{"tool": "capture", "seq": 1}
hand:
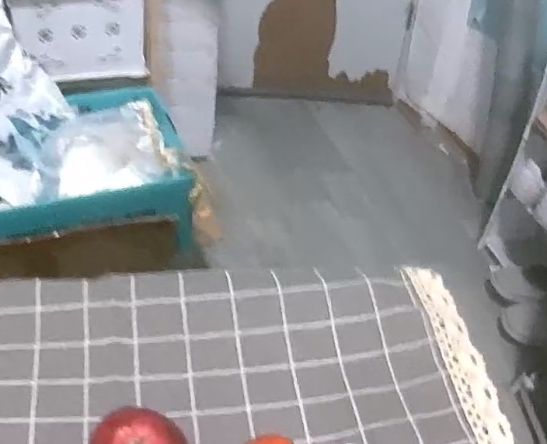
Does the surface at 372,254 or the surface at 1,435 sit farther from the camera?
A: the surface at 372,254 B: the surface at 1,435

A

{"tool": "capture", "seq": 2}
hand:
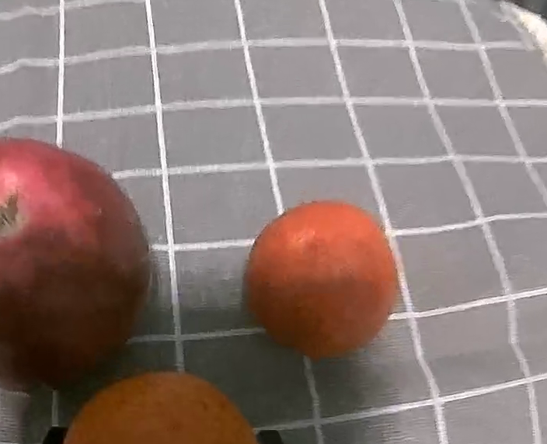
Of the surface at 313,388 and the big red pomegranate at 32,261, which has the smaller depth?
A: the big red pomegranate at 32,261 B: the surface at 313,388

A

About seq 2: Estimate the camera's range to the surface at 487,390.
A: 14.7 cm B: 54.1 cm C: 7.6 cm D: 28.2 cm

A

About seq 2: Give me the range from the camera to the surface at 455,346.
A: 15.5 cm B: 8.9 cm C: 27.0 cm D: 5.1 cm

A

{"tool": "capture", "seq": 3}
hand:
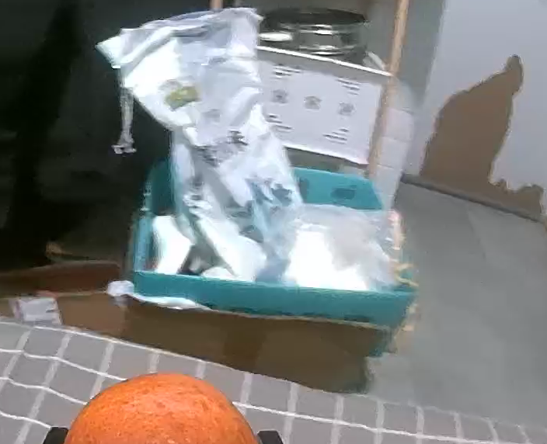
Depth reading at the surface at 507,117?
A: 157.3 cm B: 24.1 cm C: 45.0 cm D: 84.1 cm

A

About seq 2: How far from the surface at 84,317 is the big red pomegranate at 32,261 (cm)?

1.8 cm

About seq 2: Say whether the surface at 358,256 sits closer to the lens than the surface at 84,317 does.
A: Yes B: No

B

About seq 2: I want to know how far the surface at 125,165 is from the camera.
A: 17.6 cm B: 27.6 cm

A

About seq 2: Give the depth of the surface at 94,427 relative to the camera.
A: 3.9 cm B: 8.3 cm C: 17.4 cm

B

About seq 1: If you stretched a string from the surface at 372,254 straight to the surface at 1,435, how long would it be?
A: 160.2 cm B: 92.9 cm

B

